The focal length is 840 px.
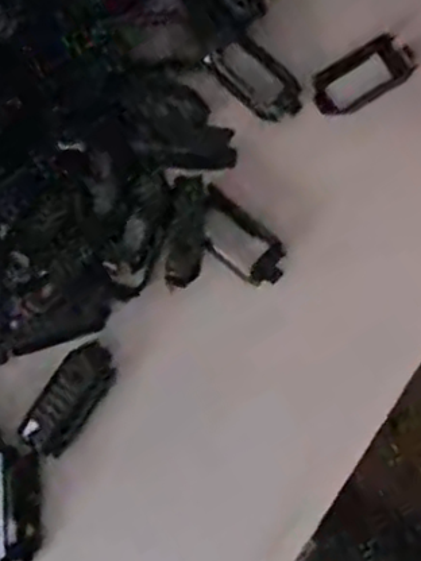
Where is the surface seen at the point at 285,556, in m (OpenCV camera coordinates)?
(0.032, 0.120, 0.357)

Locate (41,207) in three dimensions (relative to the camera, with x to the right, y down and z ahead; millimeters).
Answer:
(-76, -33, 376)

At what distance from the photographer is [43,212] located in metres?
0.375

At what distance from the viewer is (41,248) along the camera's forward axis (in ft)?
1.219

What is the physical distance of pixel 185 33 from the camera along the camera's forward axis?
392 mm

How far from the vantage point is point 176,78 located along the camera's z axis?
15.26 inches

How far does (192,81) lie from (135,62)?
0.028 meters

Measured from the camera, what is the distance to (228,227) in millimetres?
378

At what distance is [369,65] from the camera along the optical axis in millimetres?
397

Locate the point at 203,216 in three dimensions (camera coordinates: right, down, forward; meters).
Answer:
(-0.003, -0.028, 0.377)

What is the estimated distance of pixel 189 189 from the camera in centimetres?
37.7

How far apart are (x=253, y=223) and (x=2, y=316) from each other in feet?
0.390

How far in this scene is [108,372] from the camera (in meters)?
0.366

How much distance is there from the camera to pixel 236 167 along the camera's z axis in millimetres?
381
